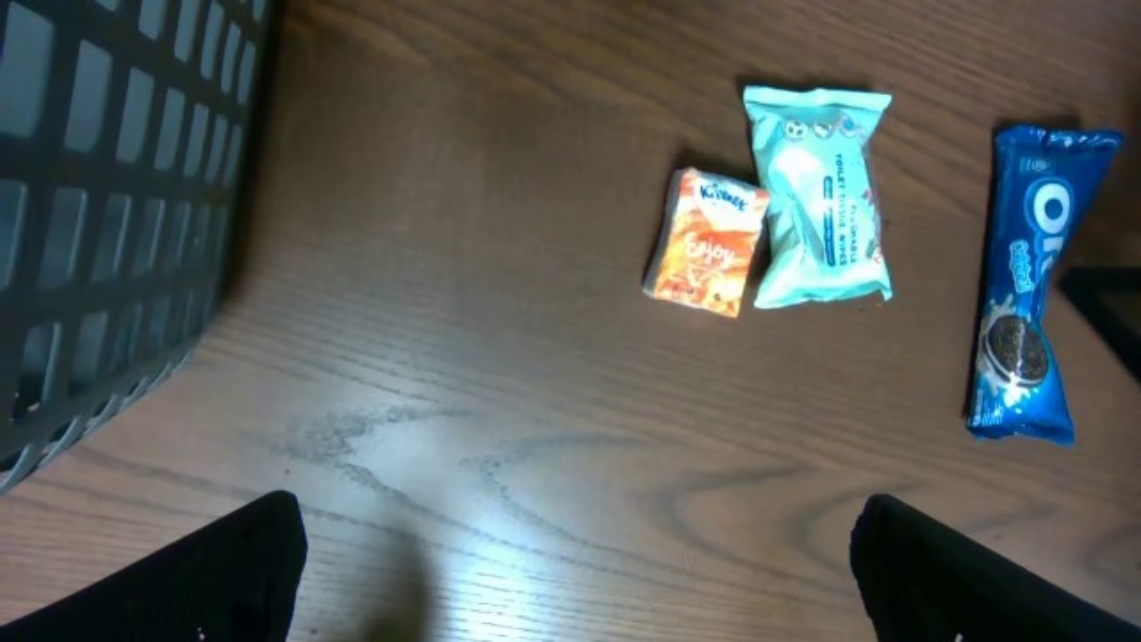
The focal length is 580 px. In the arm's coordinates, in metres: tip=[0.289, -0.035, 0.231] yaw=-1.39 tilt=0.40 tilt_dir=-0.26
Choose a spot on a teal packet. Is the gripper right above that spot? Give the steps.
Teal packet: pixel (813, 125)
Where the gripper would land: (497, 339)
Gap right in the image ≈ 0.166 m
Gap up in the image ≈ 0.119 m
Image right, in the arm's axes = (cos(yaw), sin(yaw)) = (cos(-1.39), sin(-1.39)) = (0.180, -0.984)
Image up, in the arm's axes = (-sin(yaw), cos(yaw)) = (0.984, 0.180)
Move = gap right · image right + gap up · image up = 0.166 · (0.180, -0.984) + 0.119 · (0.984, 0.180) = (0.147, -0.142) m
New position = tip + move = (0.289, -0.035) + (0.147, -0.142) = (0.436, -0.177) m
Distance to move = √(0.147² + (-0.142)²) = 0.204 m
Lined up (within 0.02 m)? 0.204 ≥ 0.02, so no
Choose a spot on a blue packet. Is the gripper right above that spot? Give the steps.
Blue packet: pixel (1052, 163)
Where the gripper would land: (497, 339)
Gap right in the image ≈ 0.342 m
Gap up in the image ≈ 0.110 m
Image right, in the arm's axes = (cos(yaw), sin(yaw)) = (cos(-1.39), sin(-1.39)) = (0.180, -0.984)
Image up, in the arm's axes = (-sin(yaw), cos(yaw)) = (0.984, 0.180)
Move = gap right · image right + gap up · image up = 0.342 · (0.180, -0.984) + 0.110 · (0.984, 0.180) = (0.170, -0.317) m
New position = tip + move = (0.289, -0.035) + (0.170, -0.317) = (0.459, -0.352) m
Distance to move = √(0.170² + (-0.317)²) = 0.360 m
Lined up (within 0.02 m)? 0.360 ≥ 0.02, so no
